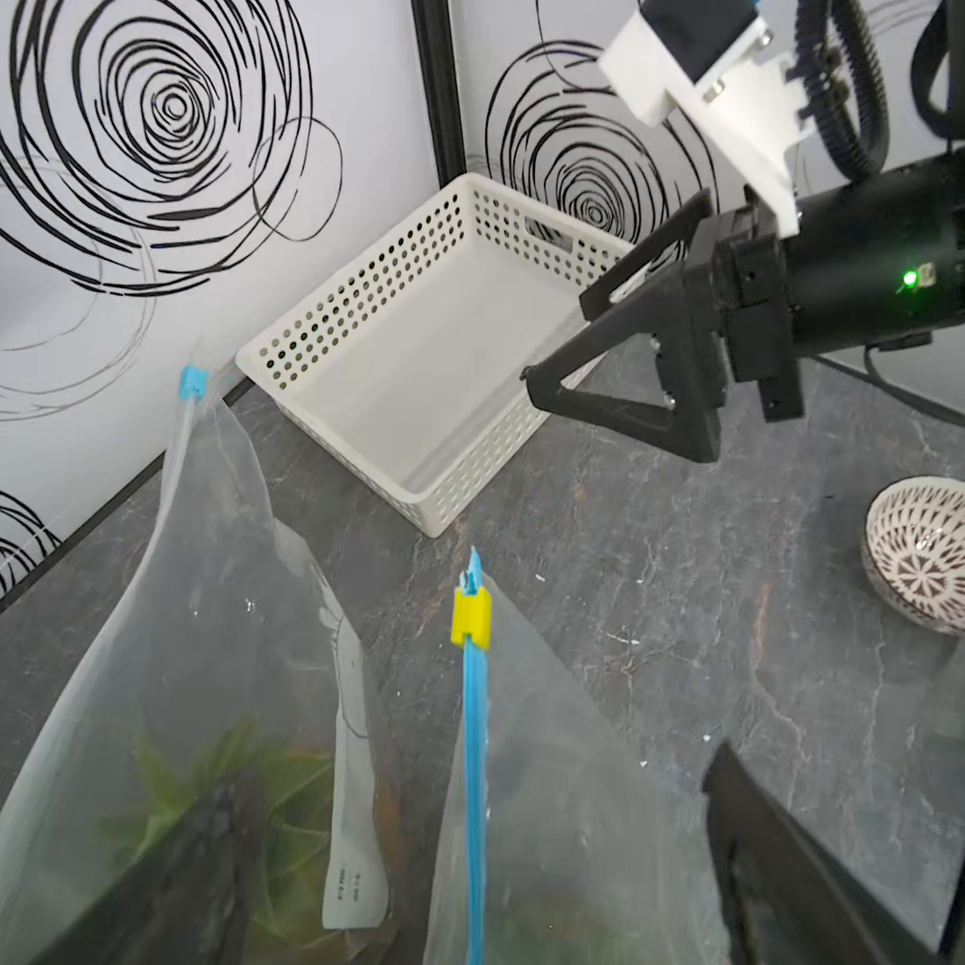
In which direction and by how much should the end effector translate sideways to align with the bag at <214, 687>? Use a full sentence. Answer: To line the gripper up with the bag at <214, 687>, it needs to move 0.108 metres left.
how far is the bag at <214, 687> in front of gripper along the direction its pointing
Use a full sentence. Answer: The axial distance from the jaws to the bag at <214, 687> is 0.112 metres.
